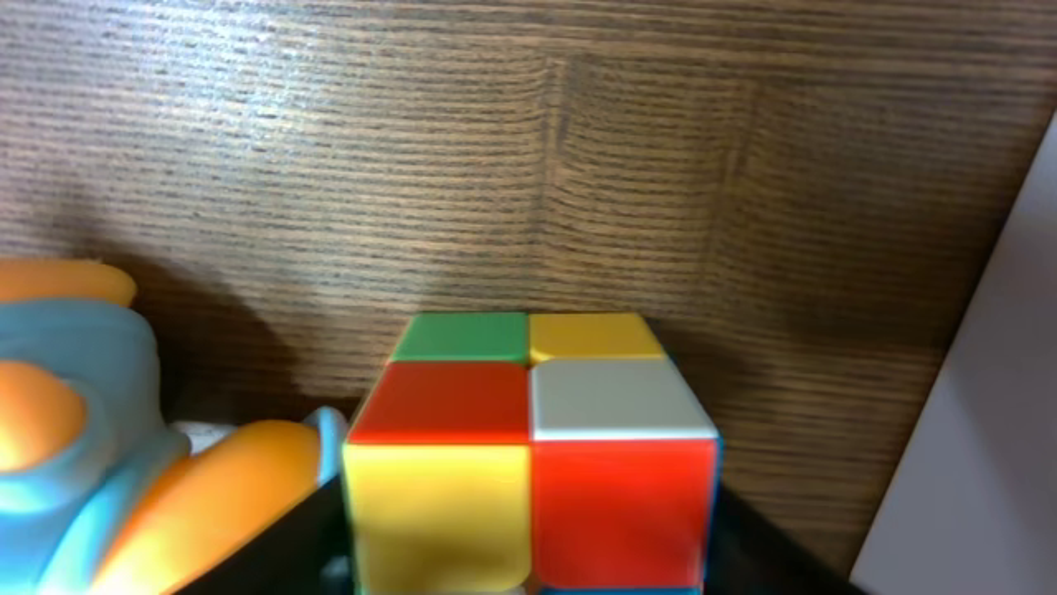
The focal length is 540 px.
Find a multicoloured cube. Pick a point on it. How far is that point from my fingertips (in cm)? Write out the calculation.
Where the fingertips would meet: pixel (523, 488), depth ≈ 9.5 cm
Multicoloured cube: pixel (534, 471), depth ≈ 7.1 cm
Ahead = object depth - fingertip depth = 7.1 - 9.5 = -2.4 cm
Right of the fingertips ≈ 0.2 cm
Down from the fingertips ≈ -1.1 cm
Total distance = sqrt(ahead^2 + right^2 + down^2) = sqrt((-2.4)^2 + 0.2^2 + (-1.1)^2) = 2.6 cm
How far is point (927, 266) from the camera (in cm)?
11.6
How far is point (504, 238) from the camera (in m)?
0.113
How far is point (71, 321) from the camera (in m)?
0.093
